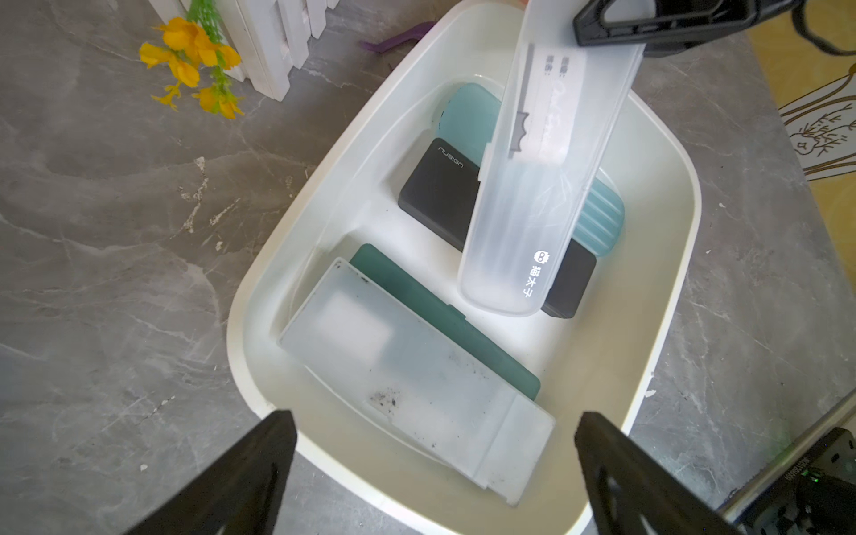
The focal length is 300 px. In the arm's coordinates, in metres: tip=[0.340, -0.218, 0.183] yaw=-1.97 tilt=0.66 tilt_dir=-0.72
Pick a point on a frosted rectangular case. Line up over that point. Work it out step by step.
Frosted rectangular case: at (388, 363)
Where the gripper would land: (388, 362)
Offset right in the image ≈ -0.001 m
Offset up in the image ≈ -0.001 m
Image right, in the arm's axes = (cos(yaw), sin(yaw)) = (cos(-1.97), sin(-1.97)) = (-0.389, -0.921)
Image up, in the arm's axes = (-sin(yaw), cos(yaw)) = (0.921, -0.389)
Move = offset right · image right + offset up · image up = -0.001 · (-0.389, -0.921) + (-0.001) · (0.921, -0.389) = (-0.001, 0.001) m
New position = tip + move = (0.340, -0.218) + (-0.001, 0.001) = (0.339, -0.217) m
Length of the move = √((-0.001)² + 0.001²) = 0.001 m
Lined up already (within 0.02 m)? 0.001 < 0.02, so yes
